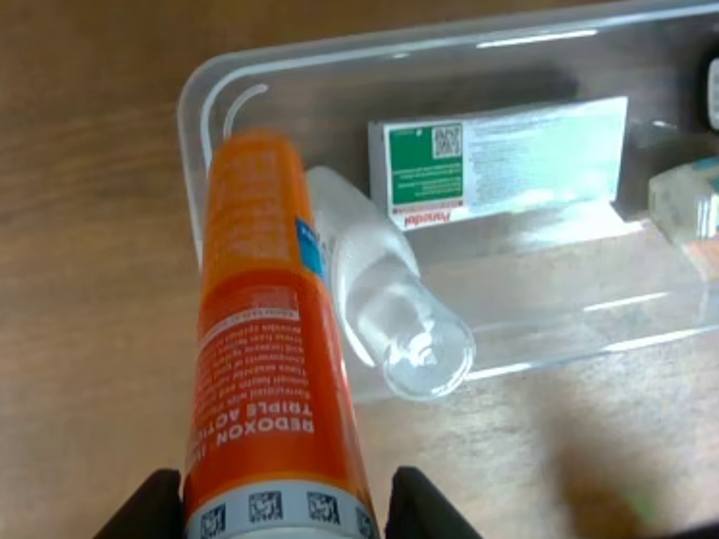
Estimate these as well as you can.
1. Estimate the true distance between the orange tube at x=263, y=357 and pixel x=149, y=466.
around 283 mm
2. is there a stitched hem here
no
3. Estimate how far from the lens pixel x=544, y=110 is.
around 301 mm
